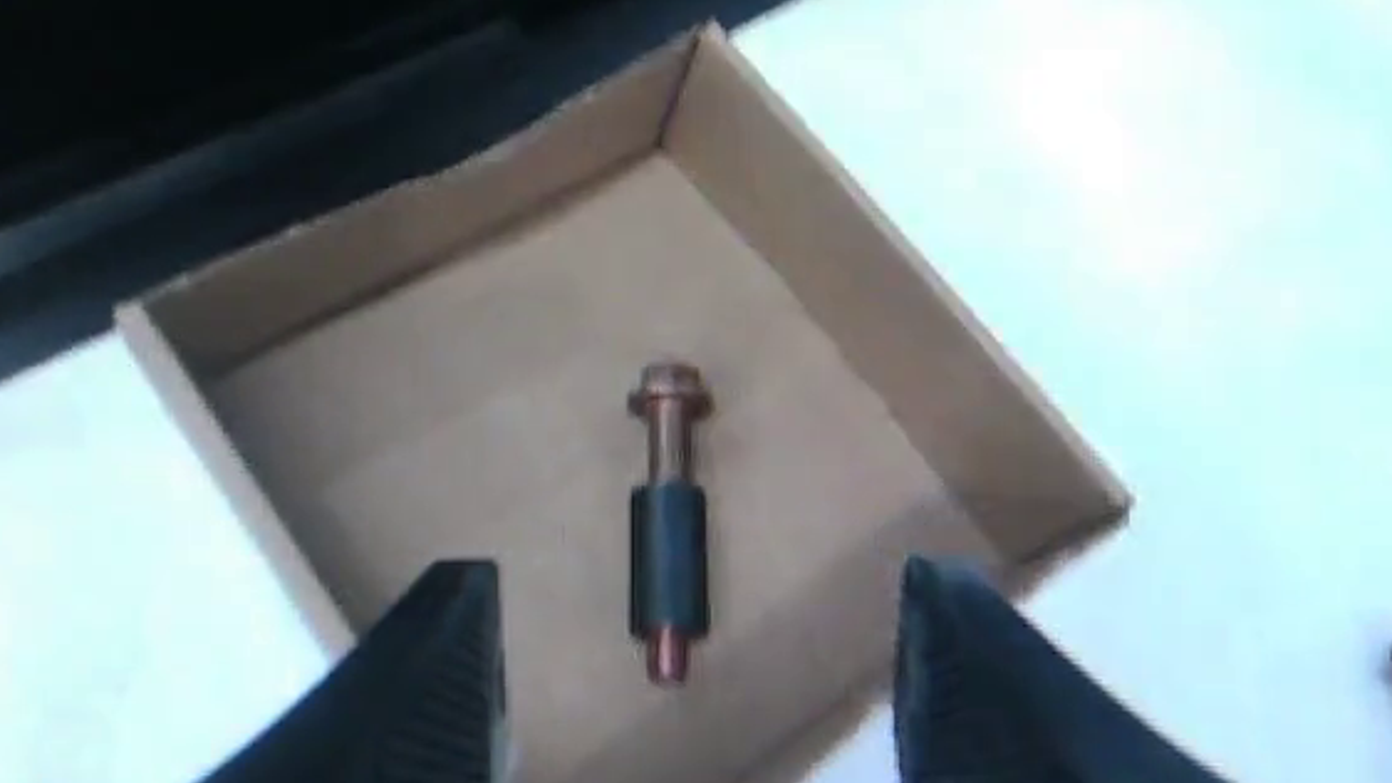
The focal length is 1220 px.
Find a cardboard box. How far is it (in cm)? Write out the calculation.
Location: (402, 377)
Edge pixels: (458, 169), (839, 740)
Span in the image = sqrt((839 - 458)**2 + (740 - 169)**2) = 686 px
Physical span ~ 16.0 cm
Distance from the camera = focal length * physical span / span in the image = 1220 * 16.0 / 686 = 28.5 cm
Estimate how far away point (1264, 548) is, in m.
0.328
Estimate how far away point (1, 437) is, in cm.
27.3
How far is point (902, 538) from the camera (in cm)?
30.7
